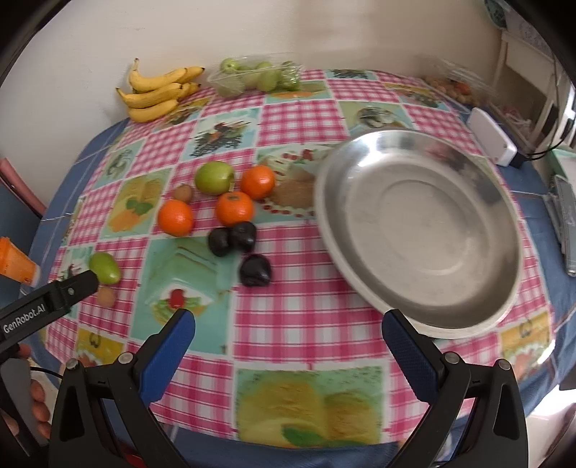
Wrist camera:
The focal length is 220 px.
In terms of distance to the camera, between the spot at pixel column 358, row 234 and the spot at pixel column 165, row 338 the larger belongs to the spot at pixel column 358, row 234.
The spot at pixel column 467, row 216 lies at roughly 19 centimeters from the camera.
Between the spot at pixel column 441, row 187 and the spot at pixel column 308, row 83, the nearer to the camera turns out to be the spot at pixel column 441, row 187.
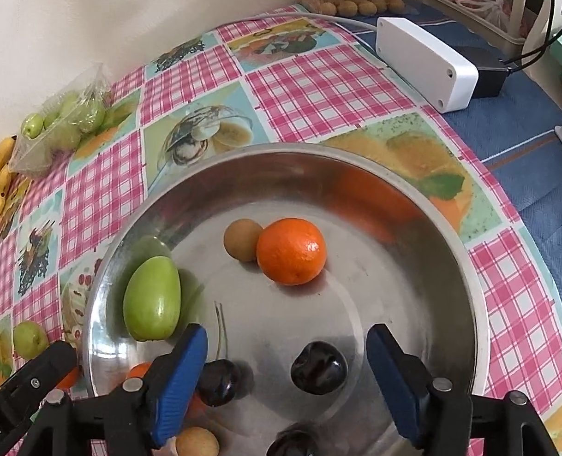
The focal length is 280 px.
In terms of distance to the camera, between the spot at pixel column 107, row 199 and the spot at pixel column 333, row 351 the larger belongs to the spot at pixel column 107, row 199.
The spot at pixel column 105, row 390 lies at roughly 13 centimeters from the camera.
Between the spot at pixel column 128, row 399 and the spot at pixel column 228, row 373, the nearer to the camera turns out to be the spot at pixel column 128, row 399.
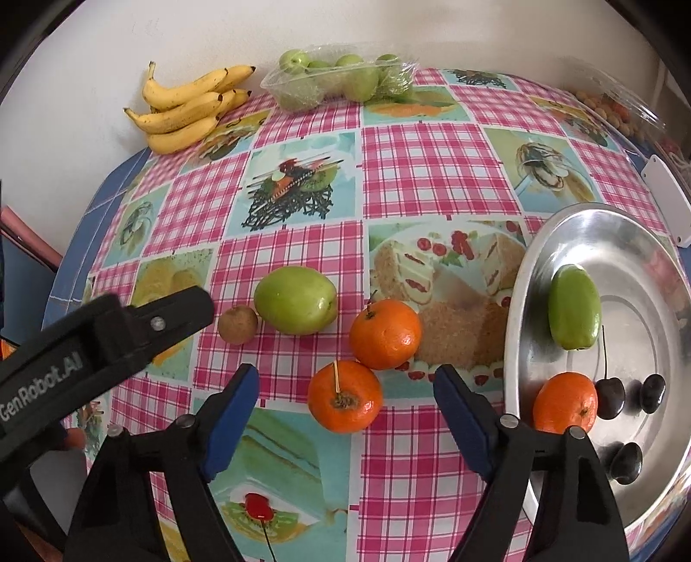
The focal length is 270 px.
In terms of distance to the camera, between the spot at pixel column 396, row 123 and the spot at pixel column 454, row 269 the larger belongs to the spot at pixel column 396, row 123.
The spot at pixel column 419, row 159 lies at roughly 20 centimeters from the camera.
Between the spot at pixel column 279, row 488 and the spot at pixel column 455, row 187, the nearer to the camera turns out to be the spot at pixel column 279, row 488.
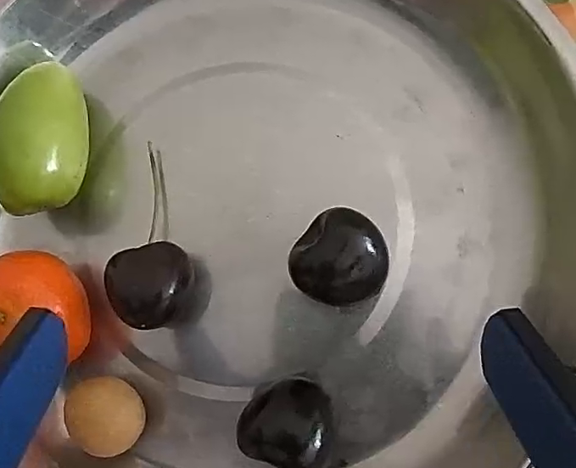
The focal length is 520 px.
The spot at pixel column 503, row 369 lies at roughly 10 centimeters from the camera.
Between the spot at pixel column 120, row 414 and the spot at pixel column 433, row 68, the nearer to the camera turns out to be the spot at pixel column 120, row 414.
